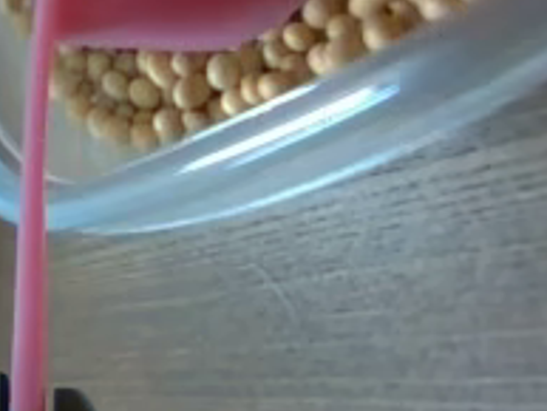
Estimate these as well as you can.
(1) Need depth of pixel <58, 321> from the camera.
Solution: ~29.9 centimeters
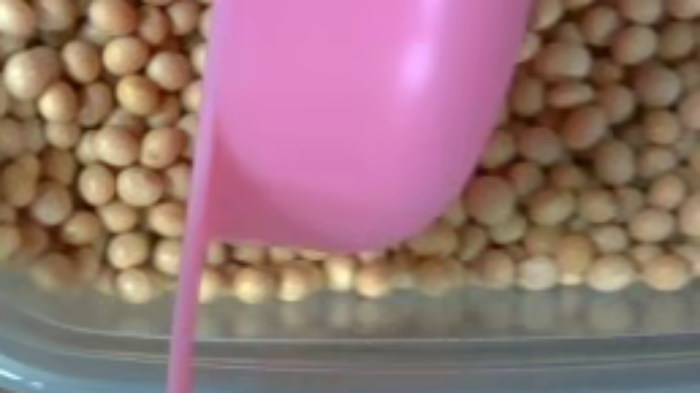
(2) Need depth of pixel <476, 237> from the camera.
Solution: ~15.0 centimeters
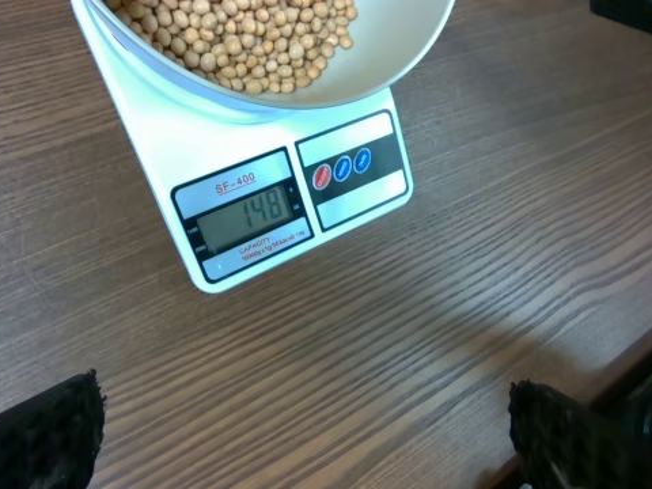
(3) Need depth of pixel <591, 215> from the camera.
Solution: ~39.0 centimeters
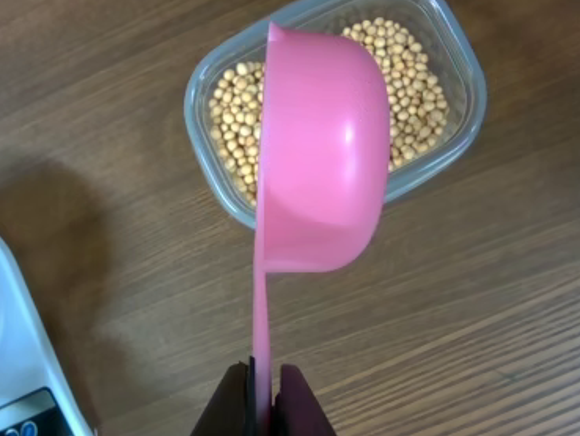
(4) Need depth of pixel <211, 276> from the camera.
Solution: ~35.5 centimeters
